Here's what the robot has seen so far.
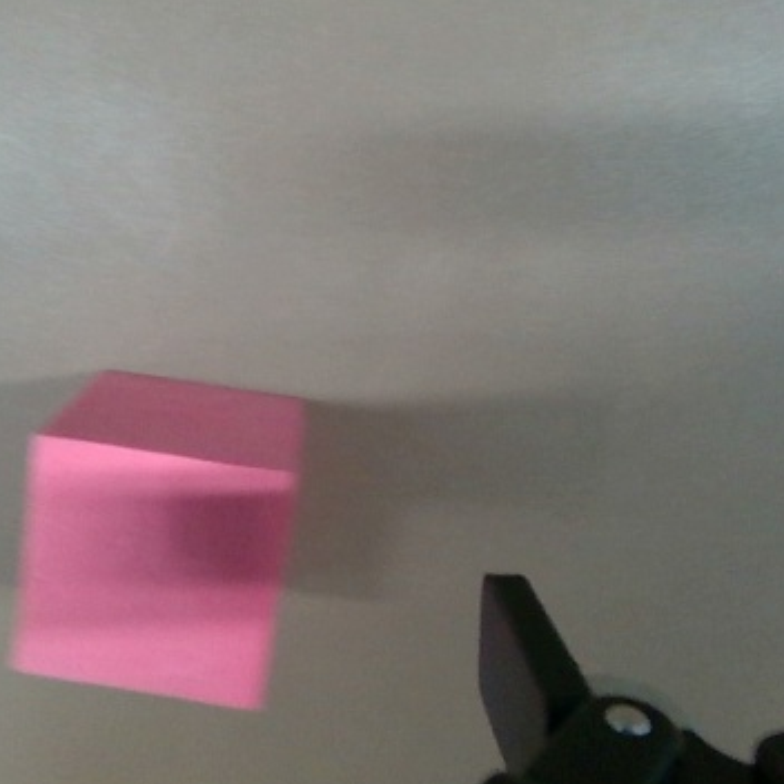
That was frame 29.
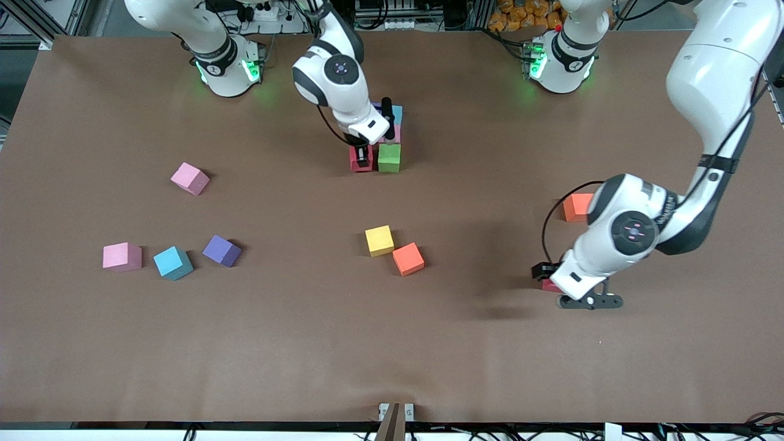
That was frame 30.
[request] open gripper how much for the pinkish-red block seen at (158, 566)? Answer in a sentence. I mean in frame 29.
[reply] Edge to edge, the pinkish-red block seen at (158, 566) spans 0.061 m.
